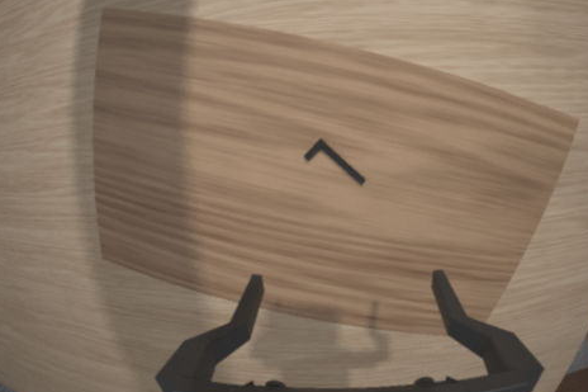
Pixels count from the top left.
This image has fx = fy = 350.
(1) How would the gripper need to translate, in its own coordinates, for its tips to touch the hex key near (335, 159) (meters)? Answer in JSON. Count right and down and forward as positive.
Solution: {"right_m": -0.007, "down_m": -0.014, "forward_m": 0.115}
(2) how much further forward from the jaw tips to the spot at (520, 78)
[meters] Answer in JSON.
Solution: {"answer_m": 0.119}
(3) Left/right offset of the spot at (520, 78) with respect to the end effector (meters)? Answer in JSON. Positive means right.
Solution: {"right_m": 0.125}
